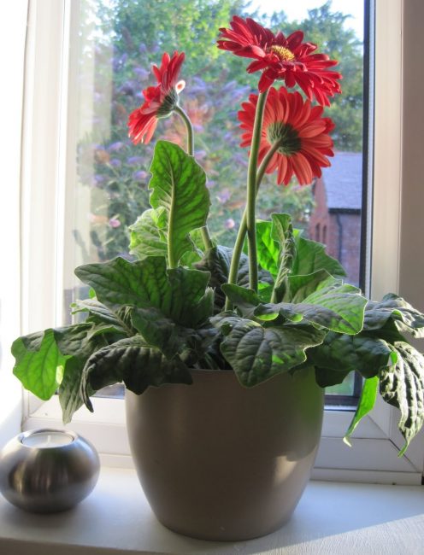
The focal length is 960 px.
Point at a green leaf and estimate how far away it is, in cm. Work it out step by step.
Location: (150, 289)
Edges: (75, 271), (212, 300)
Span in pixels = sqrt((212 - 75)^2 + (300 - 271)^2) = 140 px
True span: about 11.3 cm
Depth = focal length * true span / span in pixels = 960 * 11.3 / 140 = 77.5 cm
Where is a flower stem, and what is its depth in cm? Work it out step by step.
Location: (253, 191)
Edges: (251, 289), (262, 92)
Span in pixels = sqrt((262 - 251)^2 + (289 - 92)^2) = 197 px
True span: about 17.1 cm
Depth = focal length * true span / span in pixels = 960 * 17.1 / 197 = 83.3 cm
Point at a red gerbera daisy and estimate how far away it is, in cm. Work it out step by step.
Location: (282, 59)
Edges: (221, 28), (340, 89)
Span in pixels = sqrt((340 - 221)^2 + (89 - 28)^2) = 134 px
True span: about 11.3 cm
Depth = focal length * true span / span in pixels = 960 * 11.3 / 134 = 81.0 cm
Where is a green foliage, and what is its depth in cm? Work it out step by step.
Location: (179, 196)
Edges: (171, 143), (178, 262)
Span in pixels = sqrt((178 - 171)^2 + (262 - 143)^2) = 119 px
True span: about 10.3 cm
Depth = focal length * true span / span in pixels = 960 * 10.3 / 119 = 83.1 cm
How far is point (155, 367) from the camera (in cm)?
74.5
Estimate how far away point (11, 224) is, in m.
1.020
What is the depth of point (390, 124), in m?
1.019
